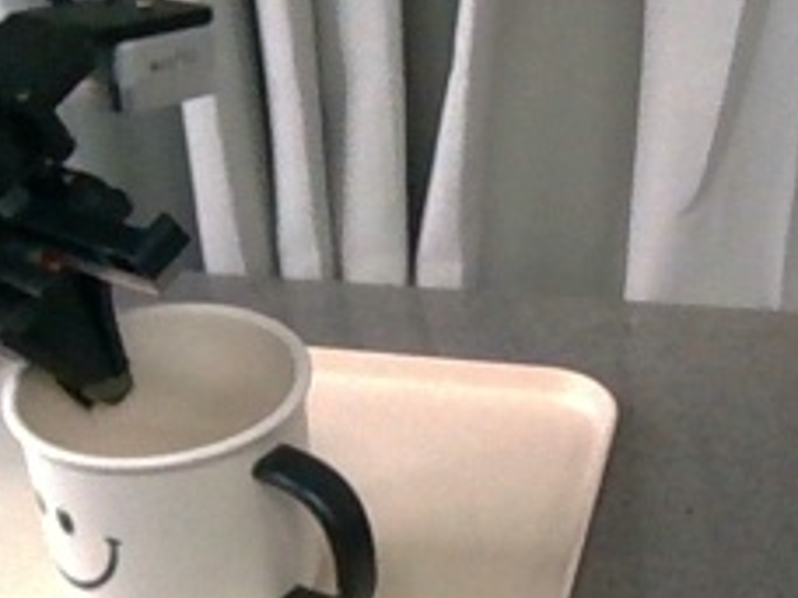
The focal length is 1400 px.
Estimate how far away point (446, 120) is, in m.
0.66
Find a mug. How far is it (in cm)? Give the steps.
Location: (183, 498)
Endpoints: (47, 538), (301, 446)
Apparent size = √((301 - 47)² + (538 - 446)²) = 270 px
True size ≈ 8.9 cm
Distance = focal length × true size / apparent size = 1400 × 8.9 / 270 = 46.1 cm
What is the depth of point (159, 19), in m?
0.41
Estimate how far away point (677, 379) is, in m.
0.63
